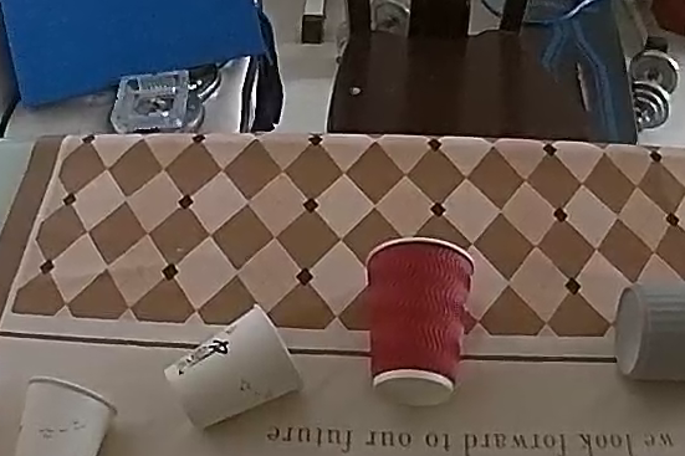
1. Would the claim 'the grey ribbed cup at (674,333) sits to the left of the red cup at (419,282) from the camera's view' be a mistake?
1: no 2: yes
2: yes
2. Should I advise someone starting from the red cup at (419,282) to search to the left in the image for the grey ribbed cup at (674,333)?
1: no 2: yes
1: no
